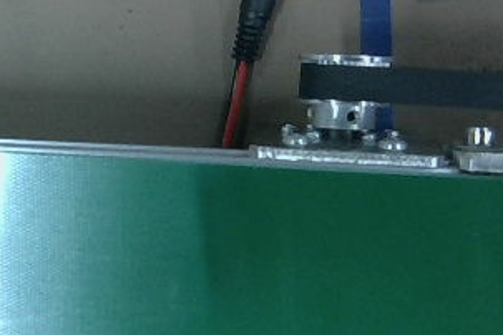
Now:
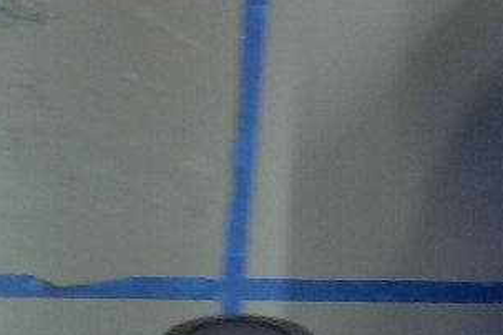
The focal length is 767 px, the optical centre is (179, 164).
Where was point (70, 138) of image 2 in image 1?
out of view
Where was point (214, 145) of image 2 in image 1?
out of view
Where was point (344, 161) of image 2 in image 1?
out of view
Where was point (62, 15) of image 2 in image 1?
out of view
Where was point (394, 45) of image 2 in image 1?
out of view
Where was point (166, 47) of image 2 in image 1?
out of view
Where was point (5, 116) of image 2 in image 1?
out of view
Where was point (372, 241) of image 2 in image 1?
out of view
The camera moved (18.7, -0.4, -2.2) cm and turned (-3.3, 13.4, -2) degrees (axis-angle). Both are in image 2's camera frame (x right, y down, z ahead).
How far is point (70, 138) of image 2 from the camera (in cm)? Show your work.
Same point in image 1: out of view, so can't triangulate
Estimated depth ≈ 30.7 cm
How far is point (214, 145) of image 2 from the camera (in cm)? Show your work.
Same point in image 1: out of view, so can't triangulate
Estimated depth ≈ 31.4 cm
